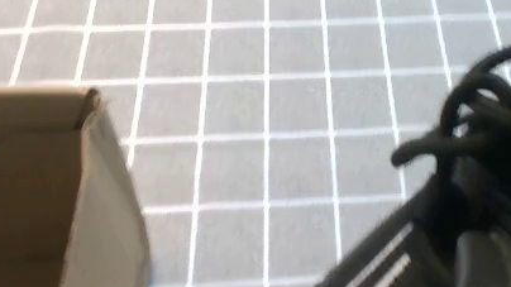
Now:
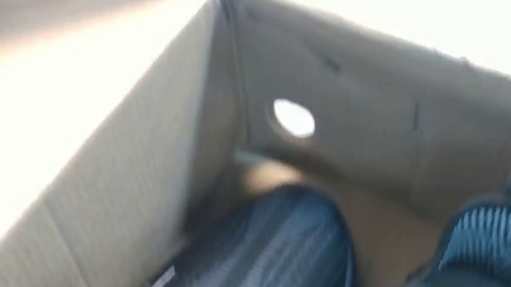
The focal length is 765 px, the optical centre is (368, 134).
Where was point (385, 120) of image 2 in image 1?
out of view
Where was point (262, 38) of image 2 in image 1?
out of view
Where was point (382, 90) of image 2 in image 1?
out of view
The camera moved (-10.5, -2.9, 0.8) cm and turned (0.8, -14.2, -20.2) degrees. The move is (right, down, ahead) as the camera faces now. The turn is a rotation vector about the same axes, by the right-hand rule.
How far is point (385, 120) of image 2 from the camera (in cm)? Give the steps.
In image 1: out of view, so can't triangulate
Estimated depth ≈ 36.1 cm
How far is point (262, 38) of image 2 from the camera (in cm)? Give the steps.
In image 1: out of view, so can't triangulate
Estimated depth ≈ 34.5 cm
